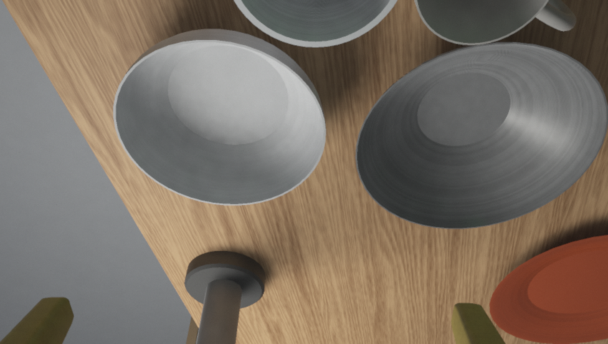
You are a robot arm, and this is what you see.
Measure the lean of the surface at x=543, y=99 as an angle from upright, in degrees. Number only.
52
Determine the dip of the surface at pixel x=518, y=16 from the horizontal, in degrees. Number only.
90
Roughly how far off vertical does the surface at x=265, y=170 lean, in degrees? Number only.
38
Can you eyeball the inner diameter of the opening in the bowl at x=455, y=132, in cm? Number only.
18
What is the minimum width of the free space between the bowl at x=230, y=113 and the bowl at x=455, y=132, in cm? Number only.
2
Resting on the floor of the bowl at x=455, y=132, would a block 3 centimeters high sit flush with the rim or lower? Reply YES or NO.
YES
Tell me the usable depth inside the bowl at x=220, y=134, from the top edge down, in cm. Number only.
4
